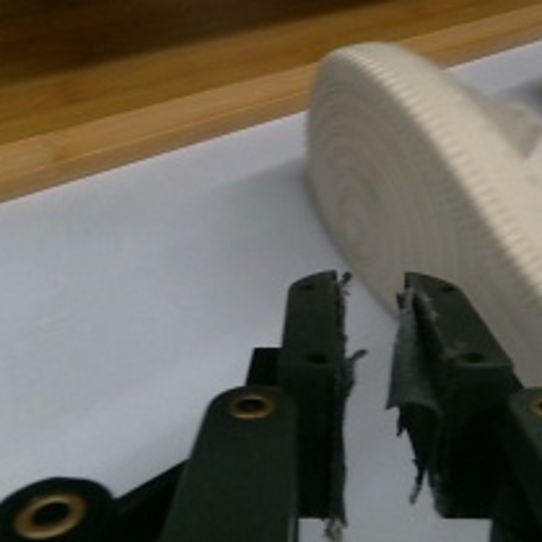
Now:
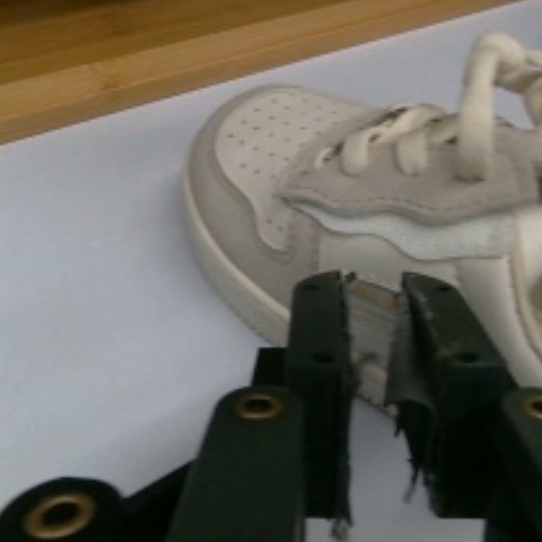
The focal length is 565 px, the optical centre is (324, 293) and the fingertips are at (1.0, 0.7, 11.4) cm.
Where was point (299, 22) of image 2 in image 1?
[251, 88]
